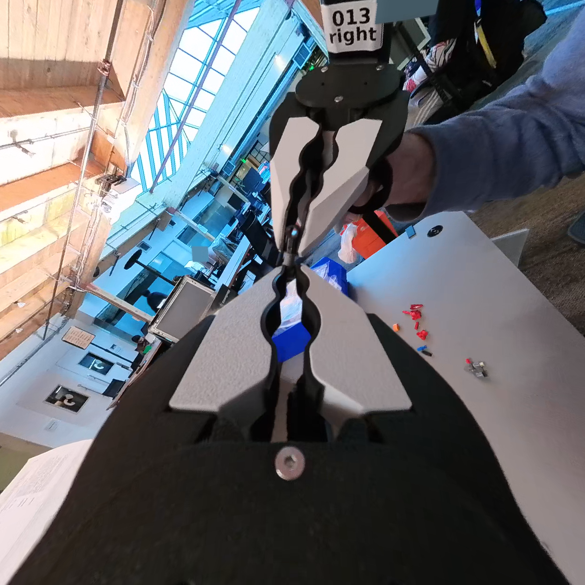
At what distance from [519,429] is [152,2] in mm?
4732

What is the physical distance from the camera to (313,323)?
0.099 m

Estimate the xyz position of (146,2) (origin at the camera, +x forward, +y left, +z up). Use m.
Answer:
(2.786, 1.659, 3.288)

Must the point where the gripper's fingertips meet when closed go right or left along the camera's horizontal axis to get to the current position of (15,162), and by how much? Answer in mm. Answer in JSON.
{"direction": "left", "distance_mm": 3435}

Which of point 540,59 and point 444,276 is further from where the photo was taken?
point 540,59

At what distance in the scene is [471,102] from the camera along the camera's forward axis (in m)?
1.541

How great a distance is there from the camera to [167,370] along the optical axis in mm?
73

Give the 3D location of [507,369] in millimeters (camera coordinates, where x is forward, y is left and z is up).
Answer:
(309, -271, -97)

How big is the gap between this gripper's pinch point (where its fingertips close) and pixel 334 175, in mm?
58

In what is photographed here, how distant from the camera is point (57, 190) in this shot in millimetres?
3580

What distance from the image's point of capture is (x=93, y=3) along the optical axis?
103.11 inches

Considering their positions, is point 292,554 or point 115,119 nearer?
point 292,554

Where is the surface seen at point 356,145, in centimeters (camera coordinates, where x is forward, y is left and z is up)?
(14.9, -3.9, 8.9)

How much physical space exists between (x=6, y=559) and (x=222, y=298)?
0.588m

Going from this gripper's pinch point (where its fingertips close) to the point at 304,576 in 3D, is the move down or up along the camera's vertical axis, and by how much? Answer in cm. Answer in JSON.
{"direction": "down", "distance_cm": 5.8}

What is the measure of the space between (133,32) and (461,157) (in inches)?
186.99

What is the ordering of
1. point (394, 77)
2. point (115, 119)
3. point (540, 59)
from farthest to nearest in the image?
point (115, 119) → point (540, 59) → point (394, 77)

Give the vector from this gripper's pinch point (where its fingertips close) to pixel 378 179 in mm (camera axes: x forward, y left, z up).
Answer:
(23, -61, 65)

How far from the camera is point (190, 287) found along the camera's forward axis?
0.979 m

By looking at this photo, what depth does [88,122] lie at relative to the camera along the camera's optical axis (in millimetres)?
3655

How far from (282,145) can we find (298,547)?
184 millimetres

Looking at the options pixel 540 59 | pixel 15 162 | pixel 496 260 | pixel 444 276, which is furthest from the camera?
pixel 15 162

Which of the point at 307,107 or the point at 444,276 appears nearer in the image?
the point at 307,107

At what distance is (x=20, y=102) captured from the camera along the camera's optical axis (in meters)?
2.454

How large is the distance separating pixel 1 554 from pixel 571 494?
66.3cm

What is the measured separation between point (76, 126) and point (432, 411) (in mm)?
5206

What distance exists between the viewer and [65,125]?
331.5 cm
